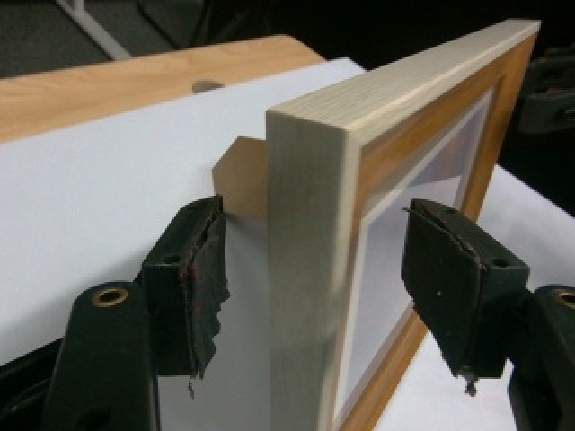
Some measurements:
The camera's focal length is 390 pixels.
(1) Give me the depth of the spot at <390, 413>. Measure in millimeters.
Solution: 243 millimeters
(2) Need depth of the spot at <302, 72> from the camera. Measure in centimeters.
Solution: 52.2 centimeters
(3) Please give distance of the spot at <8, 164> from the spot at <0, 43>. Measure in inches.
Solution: 56.9 inches
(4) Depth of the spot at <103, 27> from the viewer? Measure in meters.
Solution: 1.608 meters
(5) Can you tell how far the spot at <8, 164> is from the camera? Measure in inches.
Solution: 10.5 inches
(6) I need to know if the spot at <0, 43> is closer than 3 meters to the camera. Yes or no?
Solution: Yes
